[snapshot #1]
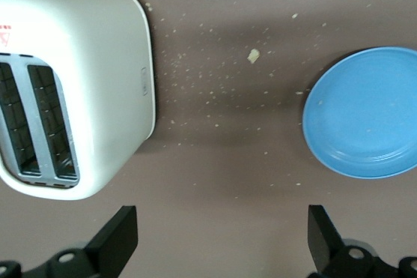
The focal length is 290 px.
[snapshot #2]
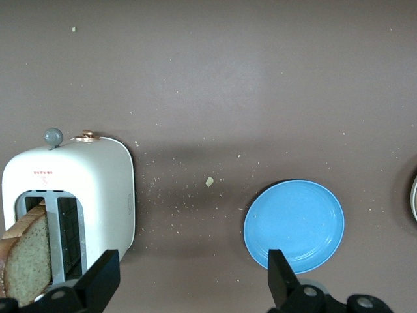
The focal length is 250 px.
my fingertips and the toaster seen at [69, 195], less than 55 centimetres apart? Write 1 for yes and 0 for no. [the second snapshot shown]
1

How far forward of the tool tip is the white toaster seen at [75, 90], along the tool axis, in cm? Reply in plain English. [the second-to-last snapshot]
Looking down the gripper's axis, the fingertips are behind the white toaster seen at [75, 90] by 11.0 centimetres.

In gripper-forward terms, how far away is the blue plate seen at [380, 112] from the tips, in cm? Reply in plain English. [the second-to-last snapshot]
The along-axis distance from the fingertips to the blue plate seen at [380, 112] works out to 24.7 centimetres.

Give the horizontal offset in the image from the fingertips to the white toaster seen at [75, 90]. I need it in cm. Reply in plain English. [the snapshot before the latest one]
The sideways correction needed to align the end effector with the white toaster seen at [75, 90] is 14.5 centimetres left.

